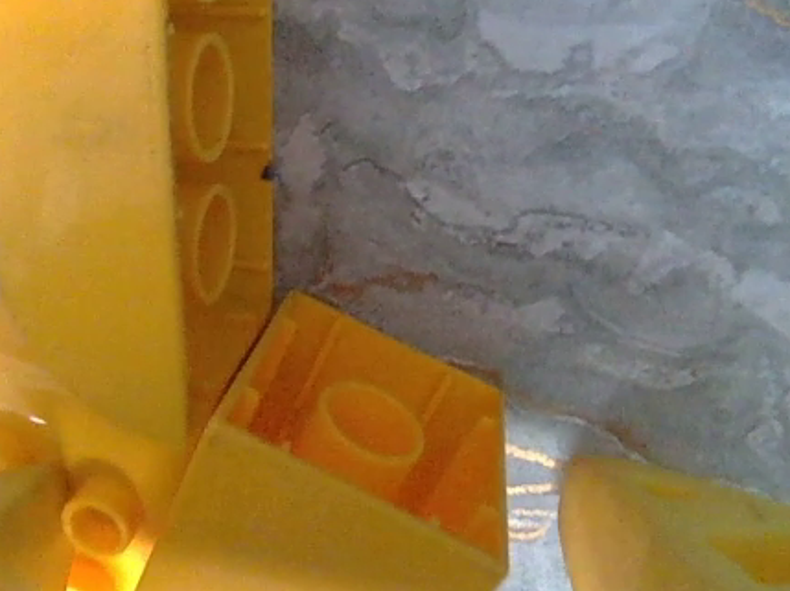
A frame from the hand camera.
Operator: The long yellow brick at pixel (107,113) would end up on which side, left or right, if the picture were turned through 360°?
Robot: Left.
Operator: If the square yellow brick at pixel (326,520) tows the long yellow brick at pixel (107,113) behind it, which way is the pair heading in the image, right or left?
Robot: Right.
